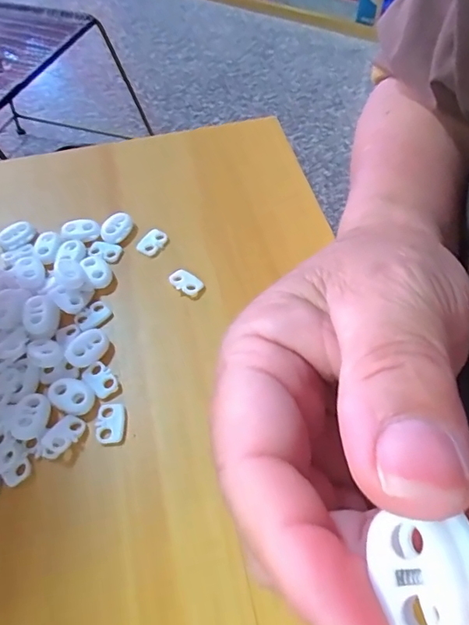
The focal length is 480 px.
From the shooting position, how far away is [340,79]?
54.02 inches

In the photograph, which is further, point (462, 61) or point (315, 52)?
point (315, 52)

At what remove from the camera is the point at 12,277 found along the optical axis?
25.6 cm

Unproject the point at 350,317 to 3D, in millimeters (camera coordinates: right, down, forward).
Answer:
(27, 1, 111)

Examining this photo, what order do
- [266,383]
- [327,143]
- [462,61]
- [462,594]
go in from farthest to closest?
[327,143] > [462,61] > [266,383] > [462,594]

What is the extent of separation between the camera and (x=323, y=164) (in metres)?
1.143

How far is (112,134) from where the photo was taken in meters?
1.220

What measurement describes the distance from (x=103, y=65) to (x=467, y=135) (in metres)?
1.544

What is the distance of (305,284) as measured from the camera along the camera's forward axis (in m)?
0.128

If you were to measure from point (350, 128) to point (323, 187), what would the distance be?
0.238m

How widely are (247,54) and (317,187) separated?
2.090 feet

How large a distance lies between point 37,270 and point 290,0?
186.3cm

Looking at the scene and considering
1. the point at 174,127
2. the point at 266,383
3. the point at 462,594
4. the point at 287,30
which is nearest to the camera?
the point at 462,594

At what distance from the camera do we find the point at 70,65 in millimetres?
1495

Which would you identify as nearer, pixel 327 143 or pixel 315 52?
pixel 327 143

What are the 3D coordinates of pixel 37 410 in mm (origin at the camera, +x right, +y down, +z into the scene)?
(-88, 43, 213)

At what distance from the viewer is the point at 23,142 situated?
132.0 centimetres

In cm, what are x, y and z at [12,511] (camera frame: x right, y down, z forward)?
(-9.1, 8.2, 19.7)

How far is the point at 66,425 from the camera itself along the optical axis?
0.702 feet

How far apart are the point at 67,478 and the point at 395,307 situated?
16.4cm

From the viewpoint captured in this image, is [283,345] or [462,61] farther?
[462,61]

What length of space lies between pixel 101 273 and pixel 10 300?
0.047 metres

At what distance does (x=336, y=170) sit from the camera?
1135mm
